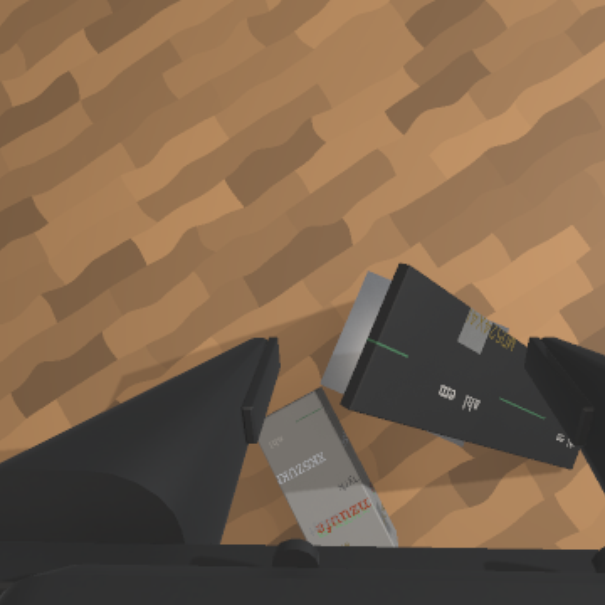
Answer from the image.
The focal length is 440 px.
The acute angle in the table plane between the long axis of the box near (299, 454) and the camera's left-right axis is 62°.
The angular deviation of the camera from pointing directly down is 11°.
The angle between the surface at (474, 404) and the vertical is 43°.
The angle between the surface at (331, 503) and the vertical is 90°.
